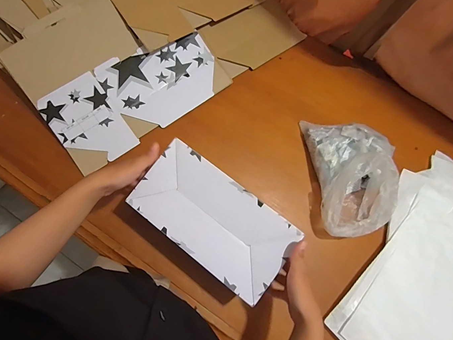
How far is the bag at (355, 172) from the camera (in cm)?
56.2
